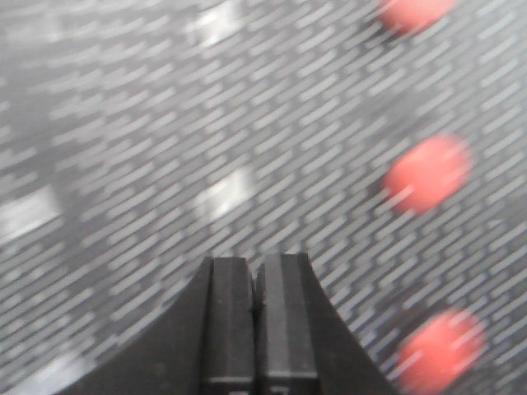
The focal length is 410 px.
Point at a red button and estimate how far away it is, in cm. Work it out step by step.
Position in the image: (432, 170)
Edge pixels: (393, 200), (466, 147)
Apparent size = sqrt((466 - 393)^2 + (200 - 147)^2) = 90 px
Actual size: about 6.2 cm
Distance = focal length * actual size / apparent size = 410 * 6.2 / 90 = 28.2 cm
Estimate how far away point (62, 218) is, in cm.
26.5
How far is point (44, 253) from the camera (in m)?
0.266
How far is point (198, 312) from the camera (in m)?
0.083
